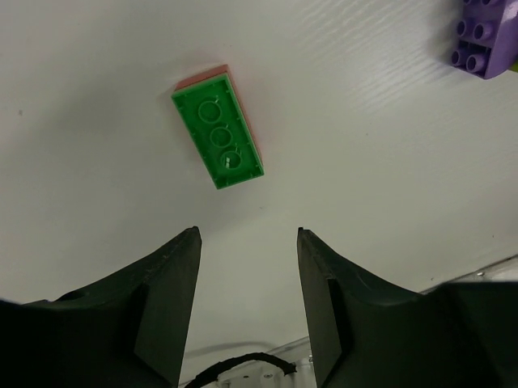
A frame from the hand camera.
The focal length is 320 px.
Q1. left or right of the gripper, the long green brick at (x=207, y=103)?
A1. left

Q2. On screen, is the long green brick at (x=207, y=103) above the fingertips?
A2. yes

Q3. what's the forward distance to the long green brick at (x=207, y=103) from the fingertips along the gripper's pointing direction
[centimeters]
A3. 6.8 cm

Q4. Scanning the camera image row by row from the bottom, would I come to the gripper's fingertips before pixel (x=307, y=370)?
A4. no

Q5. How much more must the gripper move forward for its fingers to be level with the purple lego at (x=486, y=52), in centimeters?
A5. 8.6 cm

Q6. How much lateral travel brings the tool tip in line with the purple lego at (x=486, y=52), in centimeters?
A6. right by 12.9 cm

